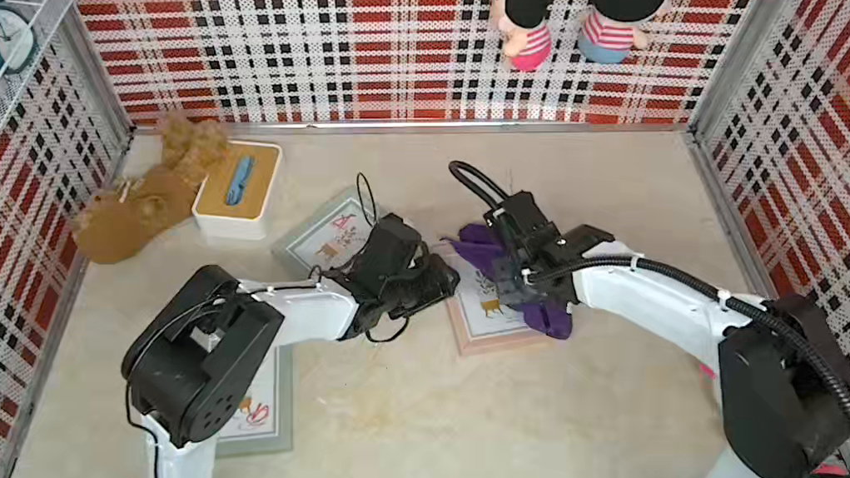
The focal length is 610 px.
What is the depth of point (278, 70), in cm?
118.8
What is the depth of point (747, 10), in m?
1.07
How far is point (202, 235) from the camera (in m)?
1.07
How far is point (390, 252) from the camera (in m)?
0.76
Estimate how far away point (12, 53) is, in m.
0.75
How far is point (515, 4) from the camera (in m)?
0.95
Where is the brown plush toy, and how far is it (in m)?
(120, 219), 0.990 m
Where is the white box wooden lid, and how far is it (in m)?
(211, 214), 1.053 m
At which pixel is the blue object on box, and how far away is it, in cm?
(246, 164), 112.5 cm
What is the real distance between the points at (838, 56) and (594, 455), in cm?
68.5
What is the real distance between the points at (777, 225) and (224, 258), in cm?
95.1
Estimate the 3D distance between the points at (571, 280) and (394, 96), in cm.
70.3
